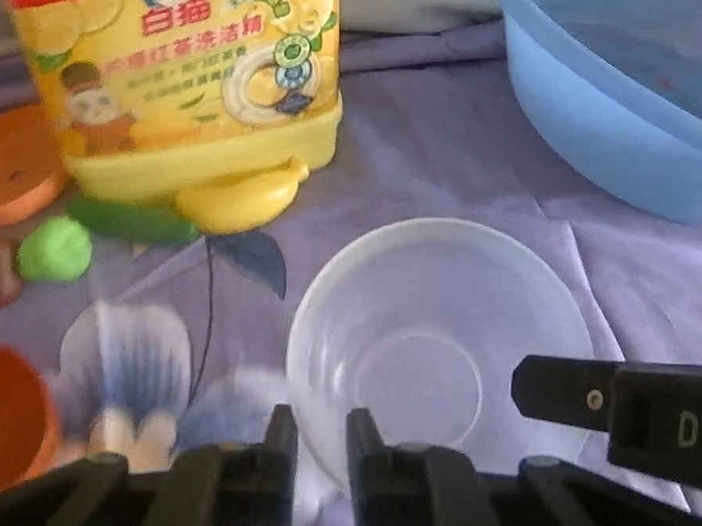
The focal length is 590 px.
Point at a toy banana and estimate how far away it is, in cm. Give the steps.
Location: (242, 194)
Edge pixels: (187, 218), (298, 187)
Size in pixels = sqrt((298 - 187)**2 + (218 - 187)**2) = 115 px
Actual size ~ 5.9 cm
Depth = focal length * actual size / size in pixels = 590 * 5.9 / 115 = 30.3 cm
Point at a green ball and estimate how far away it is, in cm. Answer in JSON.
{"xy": [52, 259], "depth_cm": 26.6}
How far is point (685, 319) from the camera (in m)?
0.258
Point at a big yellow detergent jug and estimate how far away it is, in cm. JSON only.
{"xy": [172, 3], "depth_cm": 21.4}
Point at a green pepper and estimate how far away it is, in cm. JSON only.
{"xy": [131, 223], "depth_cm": 29.1}
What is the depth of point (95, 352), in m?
0.258
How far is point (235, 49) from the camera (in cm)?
24.0
